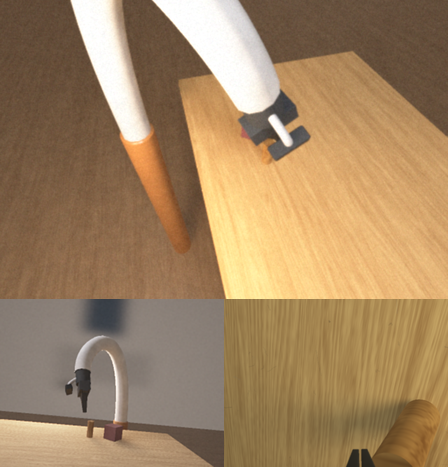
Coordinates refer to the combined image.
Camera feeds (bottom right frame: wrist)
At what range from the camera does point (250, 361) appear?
0.845ft

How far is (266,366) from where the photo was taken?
25.0 centimetres

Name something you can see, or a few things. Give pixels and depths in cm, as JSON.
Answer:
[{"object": "cylinder", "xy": [407, 447], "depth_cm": 13.9}]

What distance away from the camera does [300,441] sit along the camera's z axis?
0.264 metres

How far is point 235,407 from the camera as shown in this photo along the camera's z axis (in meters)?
0.294

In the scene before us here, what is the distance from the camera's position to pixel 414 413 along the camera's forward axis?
170mm

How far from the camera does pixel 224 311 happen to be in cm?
25.0

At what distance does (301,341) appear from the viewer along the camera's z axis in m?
0.220
